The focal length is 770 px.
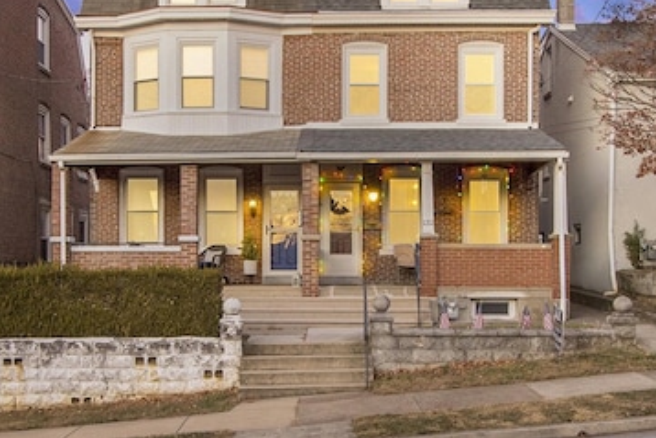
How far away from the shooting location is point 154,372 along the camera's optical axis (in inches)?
466

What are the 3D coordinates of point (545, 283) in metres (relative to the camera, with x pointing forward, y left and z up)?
(15.45, -4.26, -1.26)

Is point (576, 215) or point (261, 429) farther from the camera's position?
point (576, 215)

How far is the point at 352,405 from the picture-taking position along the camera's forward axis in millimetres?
10569

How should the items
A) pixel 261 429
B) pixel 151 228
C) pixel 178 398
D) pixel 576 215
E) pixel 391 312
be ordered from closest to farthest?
1. pixel 261 429
2. pixel 178 398
3. pixel 391 312
4. pixel 151 228
5. pixel 576 215

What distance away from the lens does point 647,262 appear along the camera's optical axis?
19.1m

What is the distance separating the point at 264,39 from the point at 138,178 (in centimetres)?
439

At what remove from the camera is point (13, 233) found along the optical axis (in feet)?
67.7

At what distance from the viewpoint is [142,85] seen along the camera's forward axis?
1798 cm

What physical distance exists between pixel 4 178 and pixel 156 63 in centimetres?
564

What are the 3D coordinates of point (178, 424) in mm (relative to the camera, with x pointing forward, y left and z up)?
(10253, 1999, -2743)

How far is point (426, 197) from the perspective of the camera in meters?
15.8

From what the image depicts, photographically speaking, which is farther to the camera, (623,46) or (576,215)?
(576,215)

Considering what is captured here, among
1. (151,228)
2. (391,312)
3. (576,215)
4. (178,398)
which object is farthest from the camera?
(576,215)

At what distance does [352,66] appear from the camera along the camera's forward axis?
18.1 metres

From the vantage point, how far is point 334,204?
18153mm

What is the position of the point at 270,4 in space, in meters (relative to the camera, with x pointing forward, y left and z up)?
(18.36, 1.38, 5.10)

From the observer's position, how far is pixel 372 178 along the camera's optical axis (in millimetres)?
18166

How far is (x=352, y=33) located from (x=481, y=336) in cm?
857

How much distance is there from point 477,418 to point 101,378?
228 inches

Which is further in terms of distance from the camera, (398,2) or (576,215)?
(576,215)

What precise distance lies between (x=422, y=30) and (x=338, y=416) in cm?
1079

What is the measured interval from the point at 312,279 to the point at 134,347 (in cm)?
491
